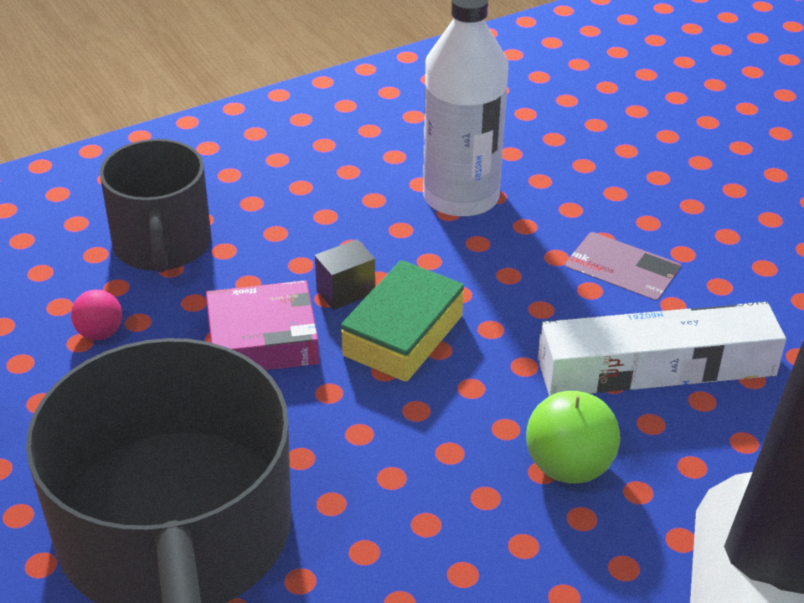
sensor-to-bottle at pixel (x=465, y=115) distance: 1146 mm.
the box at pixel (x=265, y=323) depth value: 1070 mm.
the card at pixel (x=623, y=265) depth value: 1167 mm.
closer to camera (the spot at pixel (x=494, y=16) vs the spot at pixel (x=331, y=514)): The spot at pixel (x=331, y=514).
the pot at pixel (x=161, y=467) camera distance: 989 mm.
